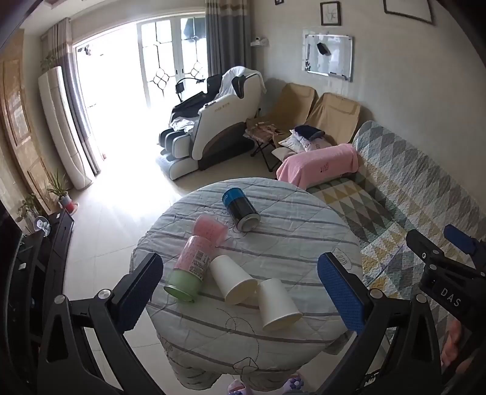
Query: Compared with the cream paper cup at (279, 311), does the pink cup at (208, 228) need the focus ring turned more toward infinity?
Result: Yes
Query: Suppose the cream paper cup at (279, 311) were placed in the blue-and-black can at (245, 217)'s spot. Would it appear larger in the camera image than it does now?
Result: No
